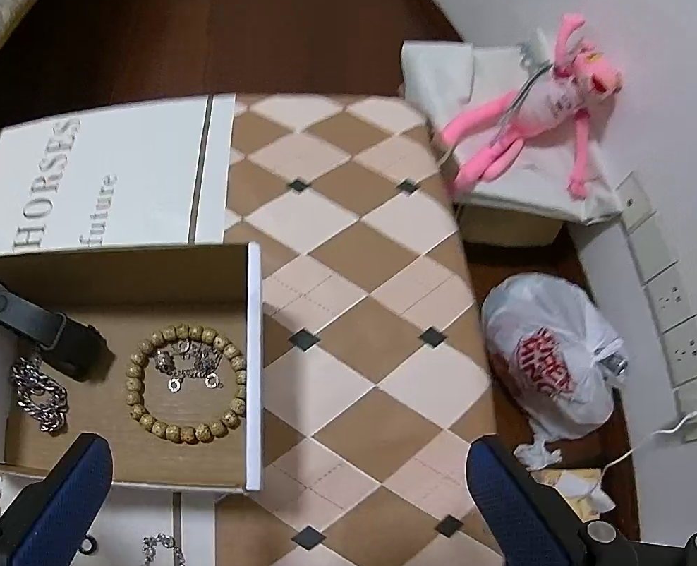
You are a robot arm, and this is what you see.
Find out if the open cardboard box at column 253, row 372 is farther than 360 mm from the camera
Reply YES or NO.
=> NO.
Can you tell me whether the table at column 362, row 329 or pixel column 88, row 20 is closer to the camera? Reply in plain English.
=> Should be the table at column 362, row 329.
What's the z-distance of pixel column 122, row 26 from the camera, in mm? Reply in plain English.
=> Pixel column 122, row 26 sits about 1115 mm away.
Next, the distance between the table at column 362, row 329 and the open cardboard box at column 253, row 372. Measure in mm. Reply in plain English.
=> My estimate is 106 mm.
How much larger is the depth of pixel column 87, row 4 than that of pixel column 120, row 171, in mm? Reply in plain English.
=> 885 mm.
